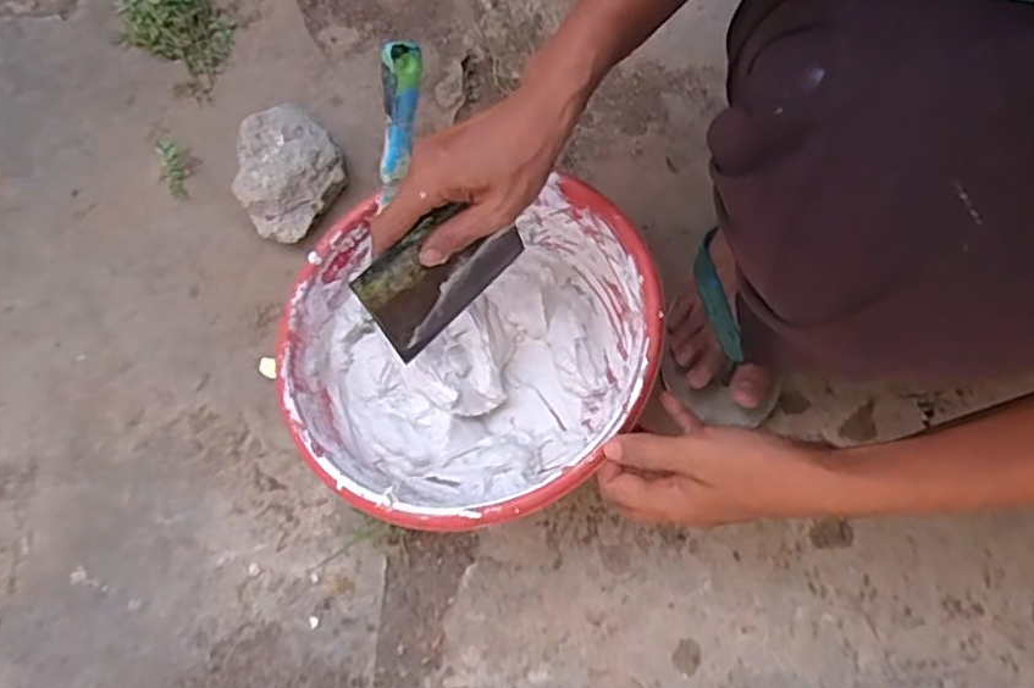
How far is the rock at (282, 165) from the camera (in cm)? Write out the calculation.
Endpoints: (289, 103), (289, 244)
Physical size ≈ 11.9 cm
Apparent size = 244 - 103 = 141 px
Focal length ≈ 720 px
Distance from the camera = focal length · physical size / apparent size = 720 · 11.9 / 141 = 60.8 cm
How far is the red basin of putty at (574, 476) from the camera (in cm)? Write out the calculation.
Endpoints: (276, 352), (663, 352)
Physical size ≈ 27.1 cm
Apparent size = 663 - 276 = 387 px
Distance from the camera = focal length · physical size / apparent size = 720 · 27.1 / 387 = 50.4 cm
